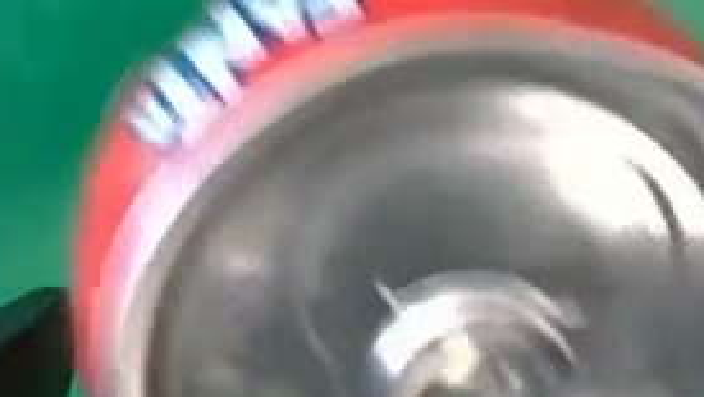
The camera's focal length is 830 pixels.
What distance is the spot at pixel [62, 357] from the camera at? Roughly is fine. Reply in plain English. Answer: The distance from the camera to the spot at pixel [62, 357] is 10 centimetres.
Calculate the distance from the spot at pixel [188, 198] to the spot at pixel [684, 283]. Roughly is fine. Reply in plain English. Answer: The distance from the spot at pixel [188, 198] to the spot at pixel [684, 283] is 5 centimetres.
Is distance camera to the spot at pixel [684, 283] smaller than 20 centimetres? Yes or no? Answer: yes
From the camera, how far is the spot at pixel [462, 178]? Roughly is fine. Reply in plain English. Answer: The camera is separated from the spot at pixel [462, 178] by 9 centimetres.
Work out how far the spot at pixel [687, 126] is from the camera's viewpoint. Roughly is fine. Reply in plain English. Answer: The camera sees the spot at pixel [687, 126] at a depth of 9 centimetres.
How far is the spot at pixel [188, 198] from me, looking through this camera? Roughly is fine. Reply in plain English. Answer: The spot at pixel [188, 198] appears at a camera distance of 9 centimetres.
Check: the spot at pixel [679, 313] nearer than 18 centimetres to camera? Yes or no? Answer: yes
